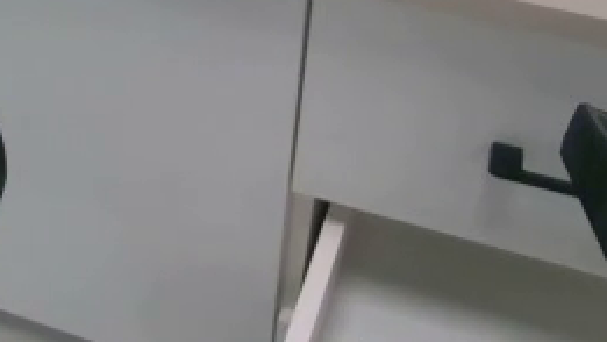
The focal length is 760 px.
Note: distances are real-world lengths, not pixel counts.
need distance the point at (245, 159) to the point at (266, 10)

About 15.7 cm, straight-line.

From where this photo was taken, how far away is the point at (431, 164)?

Close to 56.4 cm.

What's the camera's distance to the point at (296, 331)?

Looks like 59.6 cm.

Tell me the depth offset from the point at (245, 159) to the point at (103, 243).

Roughly 16.4 cm farther from the camera.

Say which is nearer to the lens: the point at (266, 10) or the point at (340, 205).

I'd say the point at (266, 10).

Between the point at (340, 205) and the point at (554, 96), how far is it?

It's about 23.6 cm.

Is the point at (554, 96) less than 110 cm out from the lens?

yes

